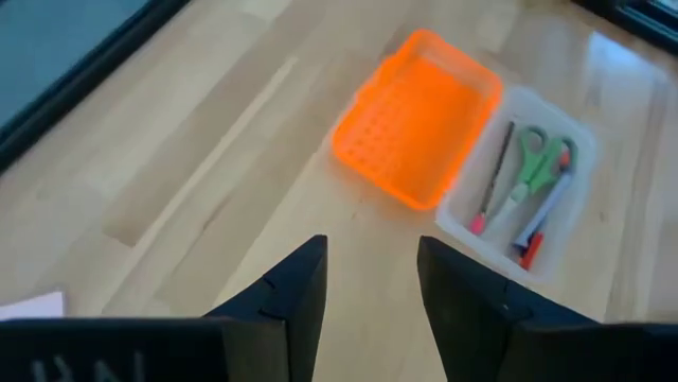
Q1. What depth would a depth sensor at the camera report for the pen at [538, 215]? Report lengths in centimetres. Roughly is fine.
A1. 39

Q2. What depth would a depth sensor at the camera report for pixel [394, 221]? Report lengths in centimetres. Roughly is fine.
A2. 38

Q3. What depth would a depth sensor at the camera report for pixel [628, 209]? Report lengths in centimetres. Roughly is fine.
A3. 44

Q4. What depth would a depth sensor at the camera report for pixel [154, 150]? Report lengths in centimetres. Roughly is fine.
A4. 36

